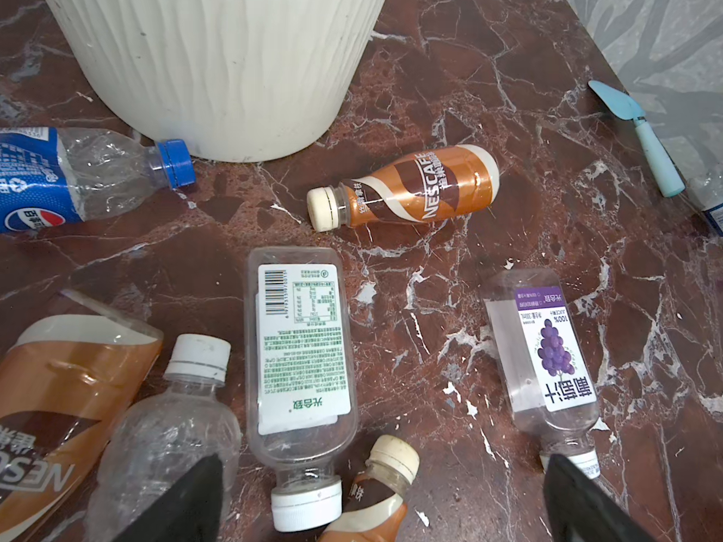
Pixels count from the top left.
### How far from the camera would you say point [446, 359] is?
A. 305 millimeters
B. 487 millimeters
A

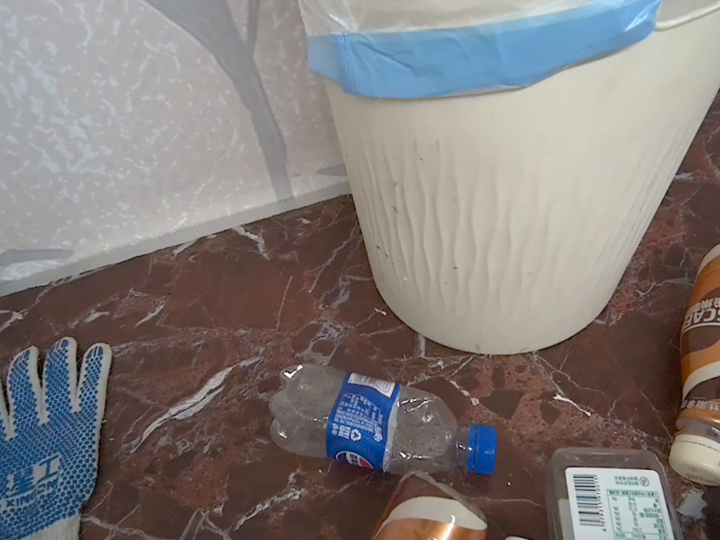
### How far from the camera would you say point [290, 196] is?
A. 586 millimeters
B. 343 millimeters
A

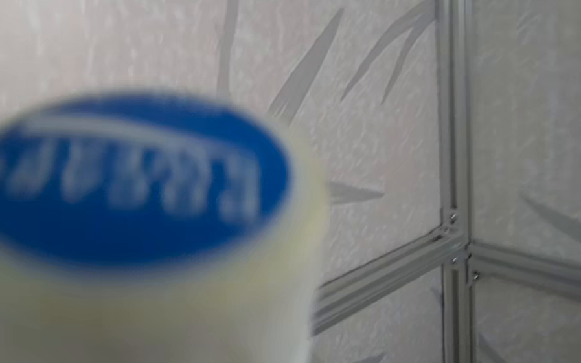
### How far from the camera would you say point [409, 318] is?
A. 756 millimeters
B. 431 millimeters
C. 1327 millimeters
A

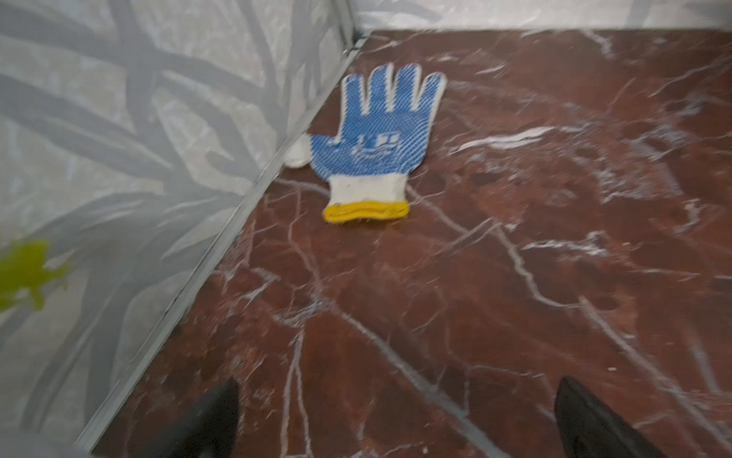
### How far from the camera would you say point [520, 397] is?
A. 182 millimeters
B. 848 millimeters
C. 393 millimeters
A

